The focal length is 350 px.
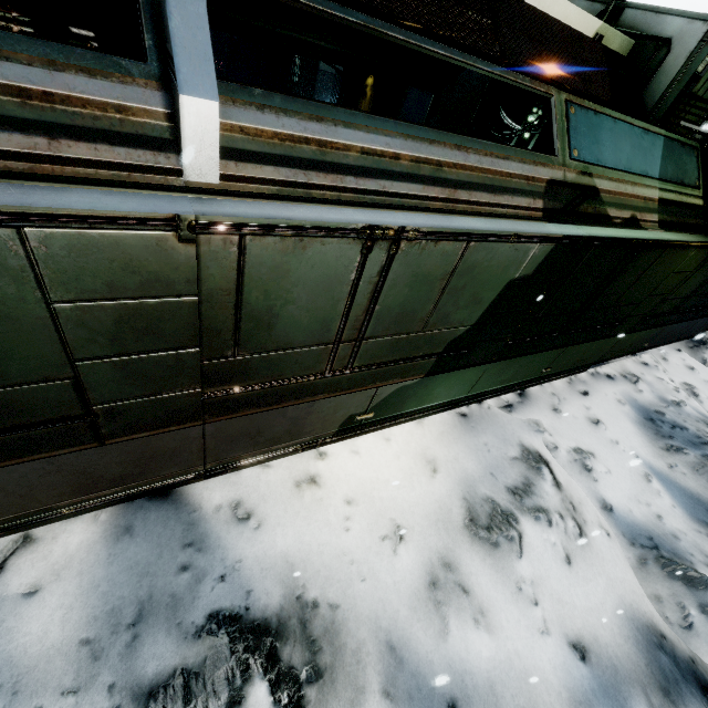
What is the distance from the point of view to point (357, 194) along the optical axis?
244cm

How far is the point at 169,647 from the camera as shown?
8.89ft

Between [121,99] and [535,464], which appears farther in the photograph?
[535,464]

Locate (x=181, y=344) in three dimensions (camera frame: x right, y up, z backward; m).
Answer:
(-1.13, 0.06, -2.32)

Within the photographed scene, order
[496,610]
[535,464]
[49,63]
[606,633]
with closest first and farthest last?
[49,63]
[496,610]
[606,633]
[535,464]

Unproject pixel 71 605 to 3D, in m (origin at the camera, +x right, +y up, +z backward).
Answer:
(-2.23, -1.99, -2.79)

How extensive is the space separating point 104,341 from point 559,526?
5.17m

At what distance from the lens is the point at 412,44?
2.66 metres

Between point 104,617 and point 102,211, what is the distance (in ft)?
10.1

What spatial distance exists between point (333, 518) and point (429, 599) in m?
1.21

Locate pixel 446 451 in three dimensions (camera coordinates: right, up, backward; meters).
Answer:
(1.27, -1.34, -4.86)

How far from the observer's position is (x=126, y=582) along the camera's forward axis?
2.98 metres

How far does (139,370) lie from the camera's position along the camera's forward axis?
232 cm

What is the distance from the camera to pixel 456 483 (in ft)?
14.9

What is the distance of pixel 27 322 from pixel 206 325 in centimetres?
86

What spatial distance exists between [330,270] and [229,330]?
2.61ft

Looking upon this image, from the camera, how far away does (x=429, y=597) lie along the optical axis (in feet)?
11.5

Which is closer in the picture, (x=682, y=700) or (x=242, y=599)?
(x=242, y=599)

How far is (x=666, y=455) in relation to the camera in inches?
241

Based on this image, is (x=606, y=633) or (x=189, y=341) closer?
(x=189, y=341)

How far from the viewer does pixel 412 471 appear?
450 cm

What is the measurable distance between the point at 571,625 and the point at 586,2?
9.67m

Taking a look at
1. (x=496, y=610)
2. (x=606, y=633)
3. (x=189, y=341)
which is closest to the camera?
(x=189, y=341)
